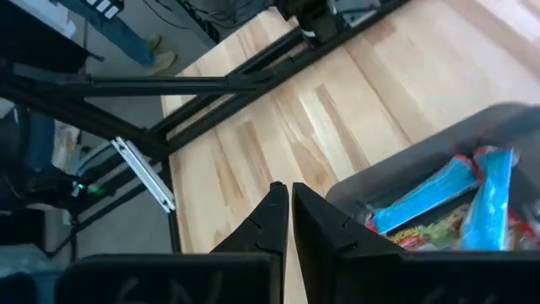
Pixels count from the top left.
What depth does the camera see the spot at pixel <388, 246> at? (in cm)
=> 6.2 cm.
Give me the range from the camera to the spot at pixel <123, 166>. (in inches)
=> 22.8 in.
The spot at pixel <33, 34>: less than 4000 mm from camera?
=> Yes.
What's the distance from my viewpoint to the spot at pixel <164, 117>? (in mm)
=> 561 mm.
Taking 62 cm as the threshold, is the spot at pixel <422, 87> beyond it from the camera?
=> No.
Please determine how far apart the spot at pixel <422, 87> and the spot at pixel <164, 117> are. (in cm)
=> 46.1 cm.
